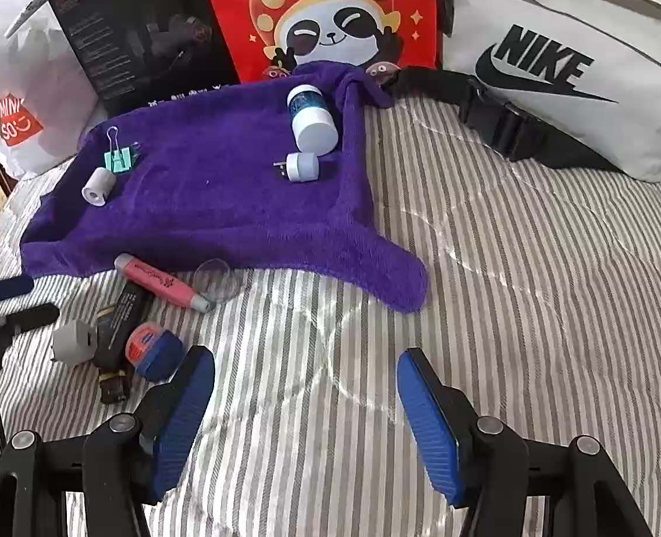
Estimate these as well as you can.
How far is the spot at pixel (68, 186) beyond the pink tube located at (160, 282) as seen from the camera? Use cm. 8.4 cm
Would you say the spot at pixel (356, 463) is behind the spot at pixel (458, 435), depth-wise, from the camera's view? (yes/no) yes
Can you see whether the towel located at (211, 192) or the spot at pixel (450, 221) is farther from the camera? the towel located at (211, 192)
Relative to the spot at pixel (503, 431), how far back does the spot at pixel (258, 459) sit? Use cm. 10.4 cm
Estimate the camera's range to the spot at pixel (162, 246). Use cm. 23.4 cm
